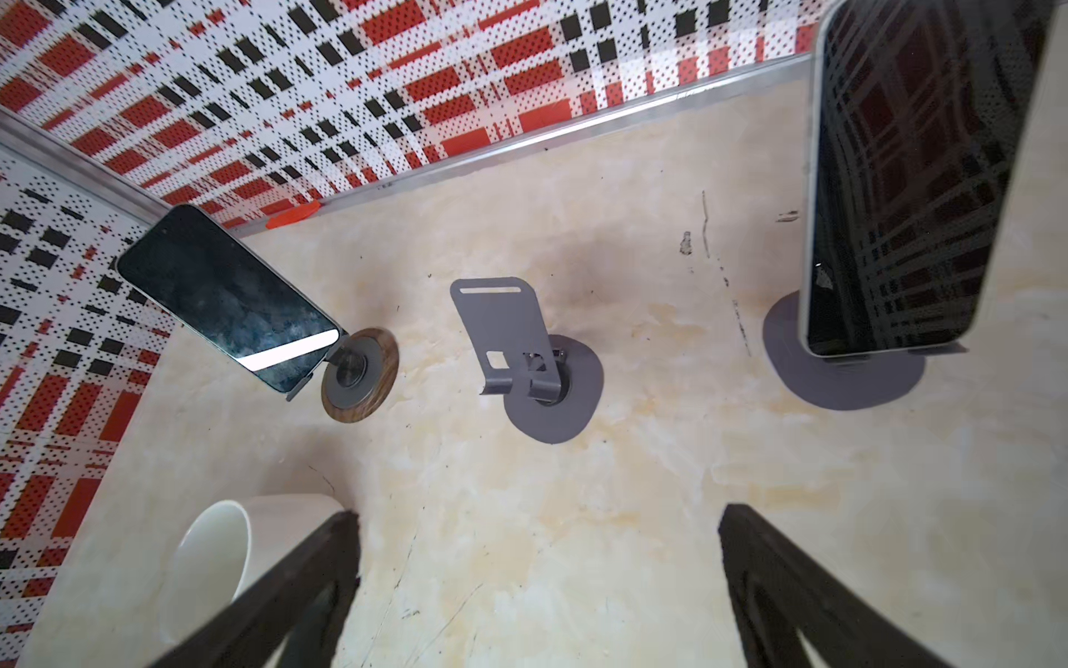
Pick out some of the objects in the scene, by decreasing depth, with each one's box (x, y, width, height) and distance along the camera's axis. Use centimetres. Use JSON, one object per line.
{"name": "orange plastic piece", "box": [266, 201, 55, 28], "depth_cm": 59.3}
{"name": "round wooden phone stand", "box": [321, 327, 78, 96], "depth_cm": 37.4}
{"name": "white cup", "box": [160, 494, 183, 151], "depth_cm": 29.1}
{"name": "black smartphone", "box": [117, 205, 226, 188], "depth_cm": 28.9}
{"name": "gray metal phone stand", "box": [451, 277, 153, 167], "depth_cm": 25.5}
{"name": "gray metal phone stand", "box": [763, 292, 203, 119], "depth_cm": 23.6}
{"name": "black smartphone", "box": [799, 0, 255, 357], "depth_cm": 14.4}

